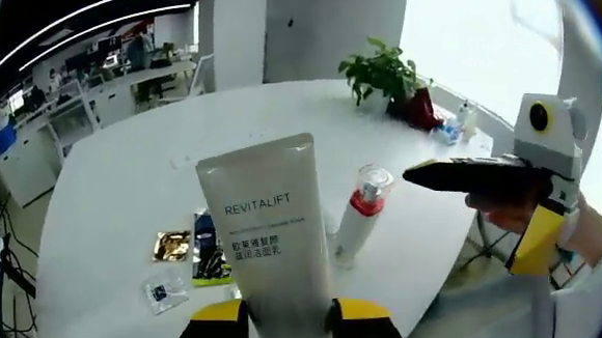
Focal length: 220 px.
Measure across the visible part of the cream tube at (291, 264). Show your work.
Physical size ~ 4.0 cm
Edge pixels: (233, 271), (327, 260)
Size in the image = sqrt((327 - 233)**2 + (271 - 260)**2) = 95 px
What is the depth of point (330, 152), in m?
0.582
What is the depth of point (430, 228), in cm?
39.6
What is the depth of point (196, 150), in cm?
56.0
